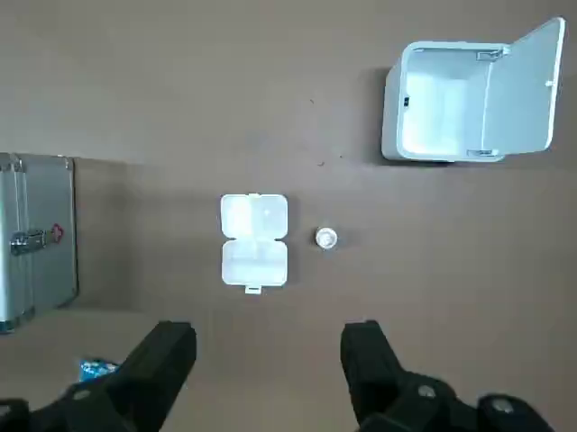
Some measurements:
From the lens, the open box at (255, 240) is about 23.1 inches away.
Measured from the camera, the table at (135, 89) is 22.5 inches away.
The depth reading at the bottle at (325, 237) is 21.7 inches.
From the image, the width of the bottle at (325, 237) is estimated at 1.5 inches.
